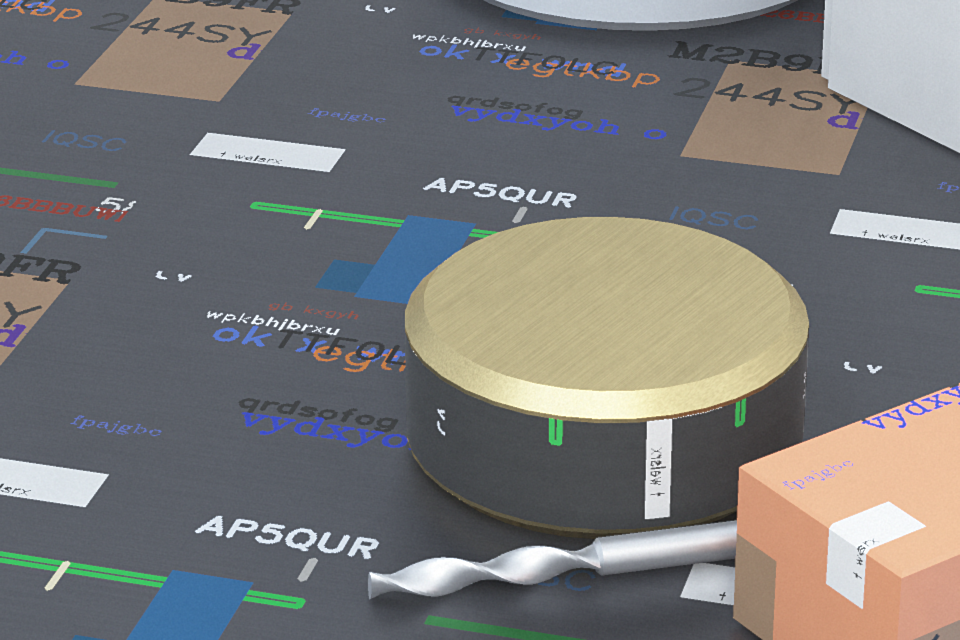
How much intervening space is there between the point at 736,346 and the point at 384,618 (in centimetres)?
9.2

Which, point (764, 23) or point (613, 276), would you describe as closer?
point (613, 276)

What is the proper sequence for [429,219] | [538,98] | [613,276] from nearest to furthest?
[613,276], [429,219], [538,98]

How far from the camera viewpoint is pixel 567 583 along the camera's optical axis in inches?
25.98

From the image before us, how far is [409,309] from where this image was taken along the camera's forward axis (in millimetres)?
694

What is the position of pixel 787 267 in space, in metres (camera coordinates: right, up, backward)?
(0.073, 0.012, -0.779)

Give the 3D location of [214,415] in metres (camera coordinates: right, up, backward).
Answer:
(-0.058, -0.021, -0.719)

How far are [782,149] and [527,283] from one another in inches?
6.16

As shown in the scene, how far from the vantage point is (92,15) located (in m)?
0.911

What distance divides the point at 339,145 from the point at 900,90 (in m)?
0.144

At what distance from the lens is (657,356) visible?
670 mm

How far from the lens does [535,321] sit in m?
0.683

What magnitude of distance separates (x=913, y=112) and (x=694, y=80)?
0.207 feet

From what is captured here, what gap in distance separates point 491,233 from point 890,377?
0.113 meters

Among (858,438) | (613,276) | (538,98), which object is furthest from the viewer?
(538,98)

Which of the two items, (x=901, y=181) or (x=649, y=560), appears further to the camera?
(x=901, y=181)

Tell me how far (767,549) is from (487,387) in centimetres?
7.1

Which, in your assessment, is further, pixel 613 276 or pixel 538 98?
pixel 538 98

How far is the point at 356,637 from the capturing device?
0.643 m

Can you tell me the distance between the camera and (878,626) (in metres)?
0.606

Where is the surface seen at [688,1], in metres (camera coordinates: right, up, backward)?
(0.057, 0.086, -0.893)

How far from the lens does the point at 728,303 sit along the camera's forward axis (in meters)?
0.689

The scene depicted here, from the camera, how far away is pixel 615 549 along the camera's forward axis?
65.8 cm
